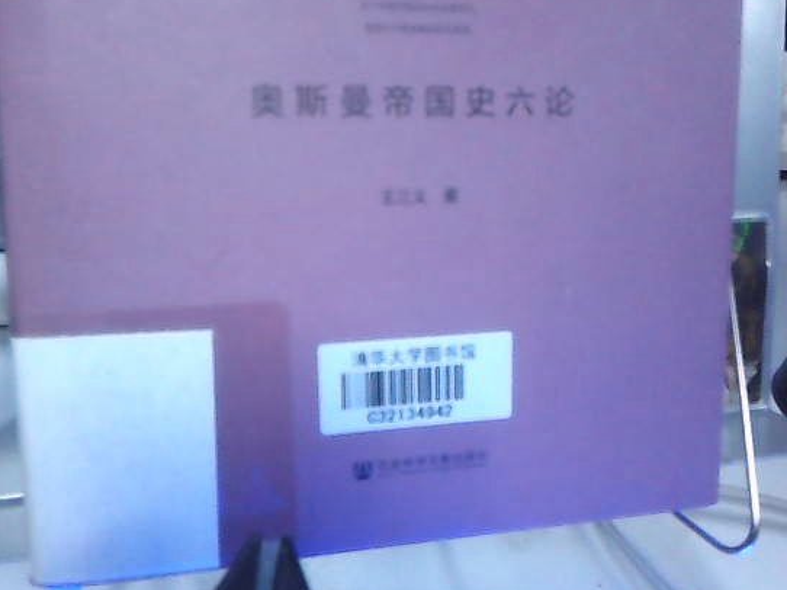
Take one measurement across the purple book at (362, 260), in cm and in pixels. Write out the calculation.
Physical size ≈ 14.8 cm
Endpoints: (10, 260), (728, 260)
Size in pixels = 728 − 10 = 718 px
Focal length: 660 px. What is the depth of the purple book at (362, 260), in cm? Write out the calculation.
Distance from the camera = focal length × physical size / size in pixels = 660 × 14.8 / 718 = 13.6 cm
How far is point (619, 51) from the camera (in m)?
0.132
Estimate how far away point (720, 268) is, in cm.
14.8
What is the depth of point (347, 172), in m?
0.124
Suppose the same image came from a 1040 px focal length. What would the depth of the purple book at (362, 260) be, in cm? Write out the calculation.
Distance from the camera = focal length × physical size / size in pixels = 1040 × 14.8 / 718 = 21.4 cm
